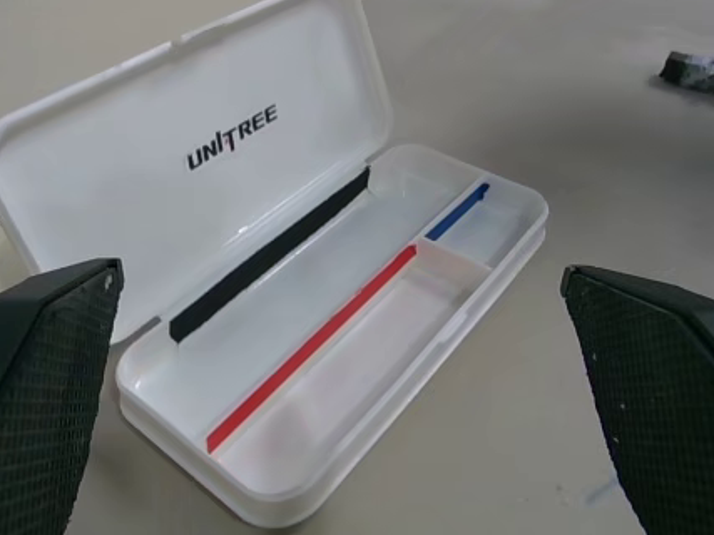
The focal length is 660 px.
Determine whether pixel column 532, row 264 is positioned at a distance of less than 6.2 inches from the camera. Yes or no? no
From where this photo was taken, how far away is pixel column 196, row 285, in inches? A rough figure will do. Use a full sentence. Measured from the camera, pixel column 196, row 285 is 10 inches away.
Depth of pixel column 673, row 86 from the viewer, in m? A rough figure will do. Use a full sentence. Pixel column 673, row 86 is at a depth of 0.43 metres.
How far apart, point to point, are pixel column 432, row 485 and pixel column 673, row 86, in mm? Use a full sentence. Going straight from pixel column 432, row 485 to pixel column 673, row 86 covers 338 millimetres.
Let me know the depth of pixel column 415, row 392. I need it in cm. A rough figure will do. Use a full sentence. The estimated depth of pixel column 415, row 392 from the camera is 23 centimetres.
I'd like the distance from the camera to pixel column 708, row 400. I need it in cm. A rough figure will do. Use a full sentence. The z-distance from the camera to pixel column 708, row 400 is 7 centimetres.
